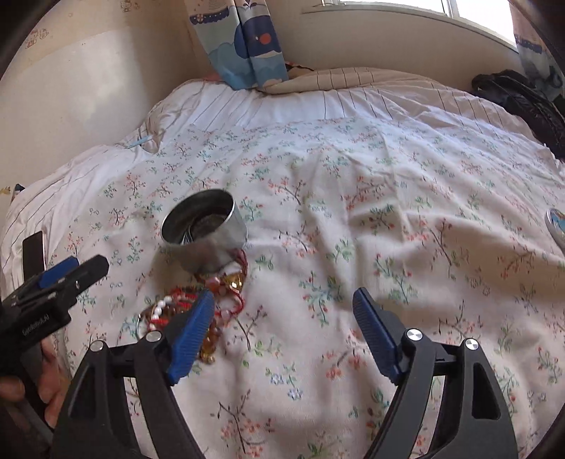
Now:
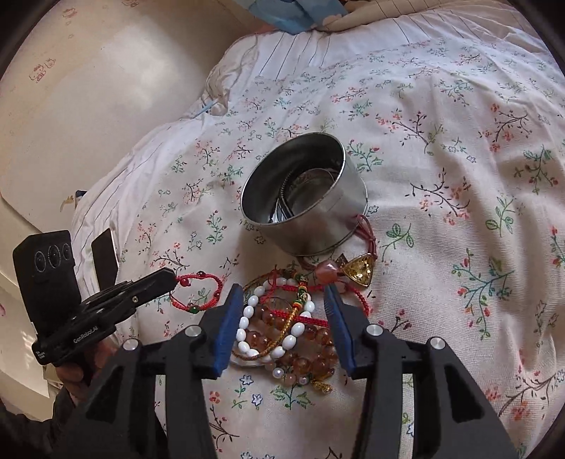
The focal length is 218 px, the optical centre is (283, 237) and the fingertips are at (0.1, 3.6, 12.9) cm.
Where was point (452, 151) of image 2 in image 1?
[314, 210]
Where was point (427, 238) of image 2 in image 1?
[283, 264]
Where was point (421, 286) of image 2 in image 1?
[276, 293]
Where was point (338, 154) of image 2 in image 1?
[230, 207]
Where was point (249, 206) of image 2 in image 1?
[166, 234]
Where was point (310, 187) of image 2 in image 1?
[209, 227]
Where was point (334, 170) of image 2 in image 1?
[226, 217]
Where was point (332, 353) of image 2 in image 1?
[215, 332]
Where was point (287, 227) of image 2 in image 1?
[190, 249]
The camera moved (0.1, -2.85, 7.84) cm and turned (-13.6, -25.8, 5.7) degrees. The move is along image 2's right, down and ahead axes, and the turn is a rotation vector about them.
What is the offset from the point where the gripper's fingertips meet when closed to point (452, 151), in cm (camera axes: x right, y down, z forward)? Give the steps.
In image 1: (314, 210)
Lens distortion: too large to triangulate
Estimated depth ≈ 12.9 cm
Right of the camera ≈ 13.9 cm
Down from the camera ≈ -7.0 cm
Offset = (right, down, depth) - fingertips = (13.9, -7.0, 12.9) - (0.1, 3.6, 12.9) = (13.8, -10.6, 0.0) cm
Between the fingers? no
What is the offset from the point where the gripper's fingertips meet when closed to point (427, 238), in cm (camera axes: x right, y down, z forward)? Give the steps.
In image 1: (283, 264)
Lens distortion: too large to triangulate
Estimated depth ≈ 12.3 cm
Right of the camera ≈ 9.7 cm
Down from the camera ≈ 0.1 cm
Offset = (right, down, depth) - fingertips = (9.7, 0.1, 12.3) - (0.1, 3.6, 12.9) = (9.6, -3.5, -0.6) cm
Between the fingers? no
